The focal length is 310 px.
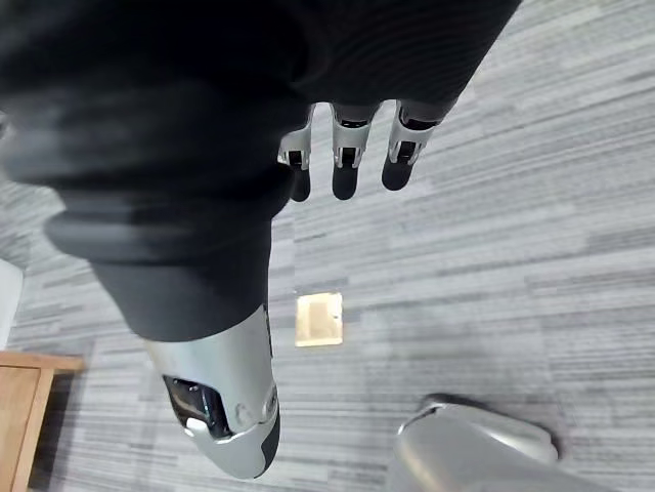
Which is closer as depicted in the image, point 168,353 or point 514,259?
point 168,353

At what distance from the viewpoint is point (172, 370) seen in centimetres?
7.4

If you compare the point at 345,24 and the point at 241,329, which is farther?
the point at 241,329

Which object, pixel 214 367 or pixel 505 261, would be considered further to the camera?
pixel 505 261

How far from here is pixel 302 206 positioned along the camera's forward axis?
774 millimetres

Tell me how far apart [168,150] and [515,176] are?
27.44 inches

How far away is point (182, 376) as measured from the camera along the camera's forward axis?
0.247ft

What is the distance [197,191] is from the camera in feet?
0.160

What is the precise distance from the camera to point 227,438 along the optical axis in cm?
8.2

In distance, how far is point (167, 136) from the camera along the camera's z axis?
0.043 meters

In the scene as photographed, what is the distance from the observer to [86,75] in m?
0.035

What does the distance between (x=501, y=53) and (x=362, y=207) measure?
463 mm

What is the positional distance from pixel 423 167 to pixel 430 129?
1.970ft

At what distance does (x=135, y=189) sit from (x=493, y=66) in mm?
874

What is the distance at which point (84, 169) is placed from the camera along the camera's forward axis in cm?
4.3

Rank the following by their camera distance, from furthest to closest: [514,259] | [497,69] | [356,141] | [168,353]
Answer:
[497,69]
[514,259]
[356,141]
[168,353]

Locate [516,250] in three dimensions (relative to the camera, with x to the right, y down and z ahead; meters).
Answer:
(0.355, -0.013, 0.561)

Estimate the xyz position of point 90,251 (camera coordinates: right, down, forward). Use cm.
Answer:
(-3.8, -0.1, 5.2)

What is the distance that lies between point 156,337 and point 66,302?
3.953 ft

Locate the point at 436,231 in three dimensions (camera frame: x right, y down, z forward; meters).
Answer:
(0.233, -0.053, 0.619)

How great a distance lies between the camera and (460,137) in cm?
66.6

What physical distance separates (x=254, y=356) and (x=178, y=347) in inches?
0.73

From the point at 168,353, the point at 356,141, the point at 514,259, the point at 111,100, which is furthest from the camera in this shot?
the point at 514,259
